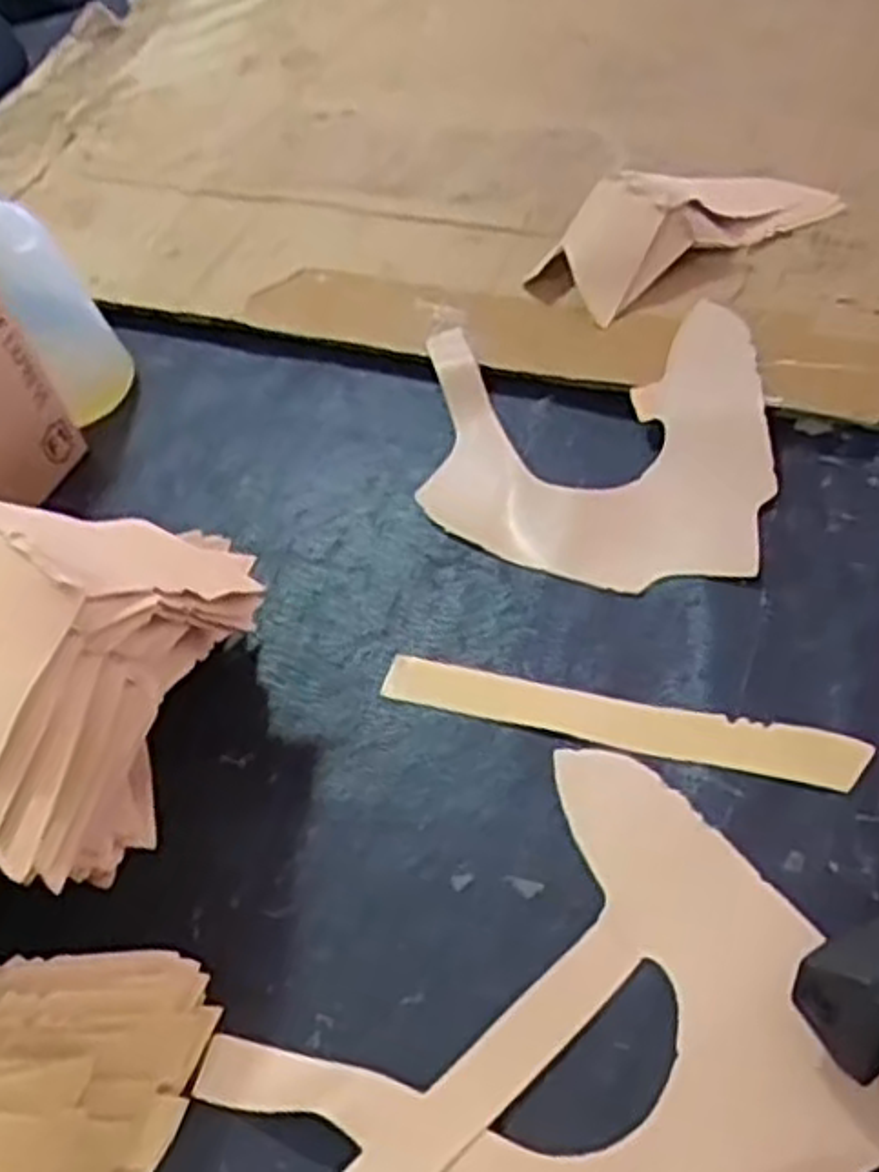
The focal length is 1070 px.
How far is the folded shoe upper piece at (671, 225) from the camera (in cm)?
53.8
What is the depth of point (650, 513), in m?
0.460
